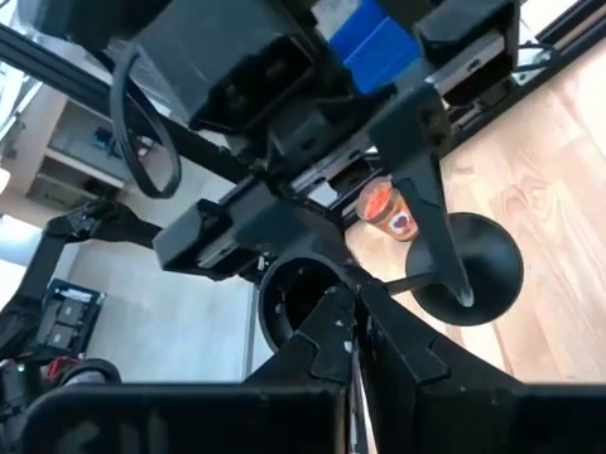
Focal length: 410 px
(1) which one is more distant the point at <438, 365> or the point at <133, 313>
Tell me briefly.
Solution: The point at <133, 313>, I'd say.
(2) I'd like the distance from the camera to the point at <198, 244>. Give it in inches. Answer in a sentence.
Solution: Its depth is about 7.5 inches.
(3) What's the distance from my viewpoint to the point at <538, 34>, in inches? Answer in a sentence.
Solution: It's roughly 23.2 inches from the lens.
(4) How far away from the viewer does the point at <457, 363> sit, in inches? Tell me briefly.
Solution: Maybe 2.4 inches.
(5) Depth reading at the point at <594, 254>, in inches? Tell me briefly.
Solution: 16.9 inches or so.
